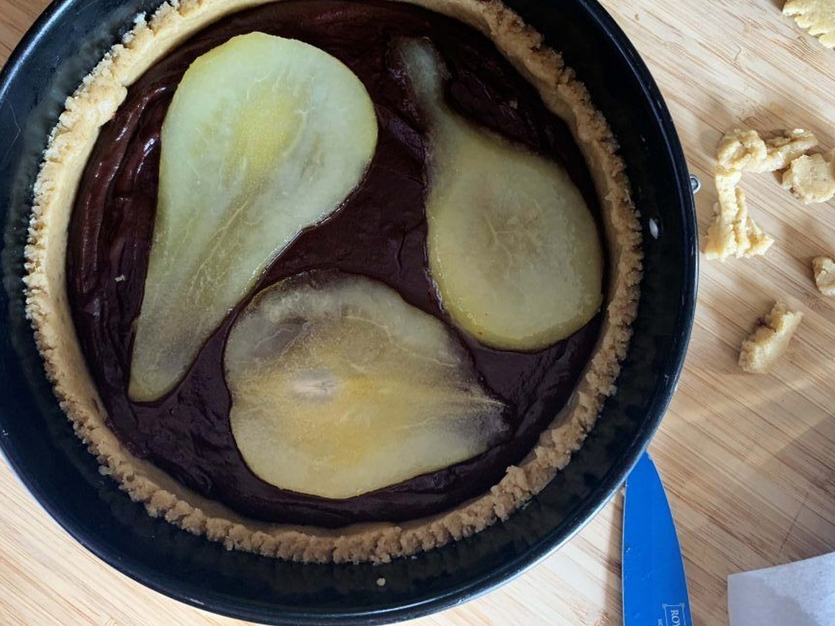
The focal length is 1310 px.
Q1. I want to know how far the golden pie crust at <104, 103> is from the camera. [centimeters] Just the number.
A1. 42.3

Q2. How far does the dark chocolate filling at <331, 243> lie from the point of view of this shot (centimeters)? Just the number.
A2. 43.1

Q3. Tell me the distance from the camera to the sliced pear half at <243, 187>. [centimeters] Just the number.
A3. 42.6

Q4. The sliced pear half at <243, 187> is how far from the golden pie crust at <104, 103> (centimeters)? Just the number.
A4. 5.2

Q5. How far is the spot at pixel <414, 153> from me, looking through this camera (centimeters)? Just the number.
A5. 42.7

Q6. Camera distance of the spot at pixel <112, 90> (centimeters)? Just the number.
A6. 42.3

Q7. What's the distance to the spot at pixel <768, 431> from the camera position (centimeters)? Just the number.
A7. 45.1

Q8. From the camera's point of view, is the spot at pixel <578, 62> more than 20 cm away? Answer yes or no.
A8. Yes

